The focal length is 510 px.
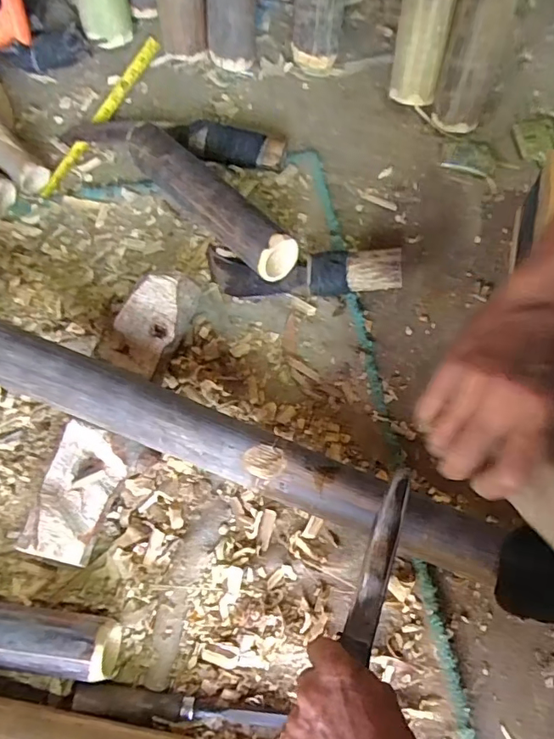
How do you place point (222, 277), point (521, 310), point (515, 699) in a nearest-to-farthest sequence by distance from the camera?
point (521, 310) < point (515, 699) < point (222, 277)

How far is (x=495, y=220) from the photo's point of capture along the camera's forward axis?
2.206ft

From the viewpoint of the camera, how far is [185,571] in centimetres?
50.0

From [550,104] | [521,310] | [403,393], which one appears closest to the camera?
[521,310]

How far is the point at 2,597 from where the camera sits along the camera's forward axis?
50.7 centimetres

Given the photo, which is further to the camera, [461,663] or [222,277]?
[222,277]

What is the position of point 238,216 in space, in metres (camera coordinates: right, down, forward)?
(-0.038, -0.162, 0.612)

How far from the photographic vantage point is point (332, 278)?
0.61m

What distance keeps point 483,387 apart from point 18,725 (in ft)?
1.53

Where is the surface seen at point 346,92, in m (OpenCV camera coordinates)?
(0.102, -0.369, 0.771)

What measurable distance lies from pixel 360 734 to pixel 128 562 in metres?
0.30

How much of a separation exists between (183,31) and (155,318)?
0.43 meters

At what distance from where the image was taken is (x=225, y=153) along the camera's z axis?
723 mm

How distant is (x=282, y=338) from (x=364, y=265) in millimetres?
126

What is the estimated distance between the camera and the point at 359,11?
827 millimetres

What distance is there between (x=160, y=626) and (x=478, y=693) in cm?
32.3

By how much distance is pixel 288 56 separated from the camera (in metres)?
0.79

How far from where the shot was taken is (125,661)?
0.47 metres

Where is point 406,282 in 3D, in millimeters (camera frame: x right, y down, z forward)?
(164, -101, 641)

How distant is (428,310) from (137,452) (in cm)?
37.7

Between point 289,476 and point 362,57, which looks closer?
point 289,476

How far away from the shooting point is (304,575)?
0.50 metres

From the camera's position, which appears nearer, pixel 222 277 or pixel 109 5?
pixel 222 277
